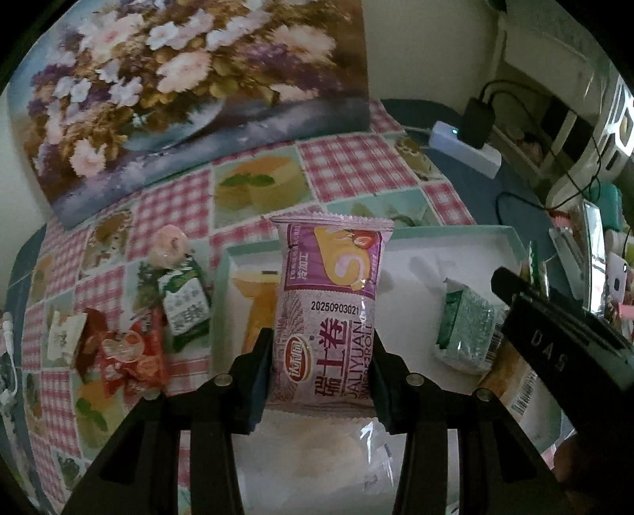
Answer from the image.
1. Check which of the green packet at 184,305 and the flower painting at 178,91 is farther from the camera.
the flower painting
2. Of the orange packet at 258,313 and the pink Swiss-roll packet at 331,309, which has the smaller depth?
the pink Swiss-roll packet
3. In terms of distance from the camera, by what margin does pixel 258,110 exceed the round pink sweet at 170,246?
roughly 6.0 centimeters
